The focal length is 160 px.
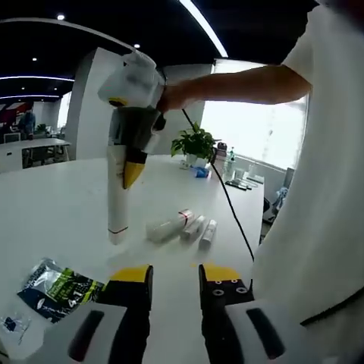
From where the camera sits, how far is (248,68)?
6.909 ft

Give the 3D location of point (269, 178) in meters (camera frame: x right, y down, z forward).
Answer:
(1.329, -0.069, 2.177)

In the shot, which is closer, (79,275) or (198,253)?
(79,275)

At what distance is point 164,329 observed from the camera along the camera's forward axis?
15.9 cm

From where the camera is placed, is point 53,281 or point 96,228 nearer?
point 53,281

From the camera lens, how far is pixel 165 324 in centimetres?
16.7

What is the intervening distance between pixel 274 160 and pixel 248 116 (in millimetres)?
806

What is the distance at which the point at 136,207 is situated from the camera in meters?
0.515

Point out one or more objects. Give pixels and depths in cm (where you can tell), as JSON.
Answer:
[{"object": "bench", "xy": [60, 205], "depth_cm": 40.0}, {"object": "trailing black cable", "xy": [228, 199]}, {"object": "slim white tube", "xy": [117, 216], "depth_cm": 25.7}]

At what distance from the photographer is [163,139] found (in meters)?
2.984

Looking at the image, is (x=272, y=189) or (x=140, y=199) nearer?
(x=140, y=199)

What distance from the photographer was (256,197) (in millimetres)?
908

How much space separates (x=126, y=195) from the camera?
0.258 m

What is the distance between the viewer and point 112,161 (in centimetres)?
22.5

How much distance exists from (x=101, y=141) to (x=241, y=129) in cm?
246.4

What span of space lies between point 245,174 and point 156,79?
1.612 m

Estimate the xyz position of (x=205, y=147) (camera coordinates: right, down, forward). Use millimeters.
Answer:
(176, -262, 1190)

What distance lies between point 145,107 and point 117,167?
0.324ft
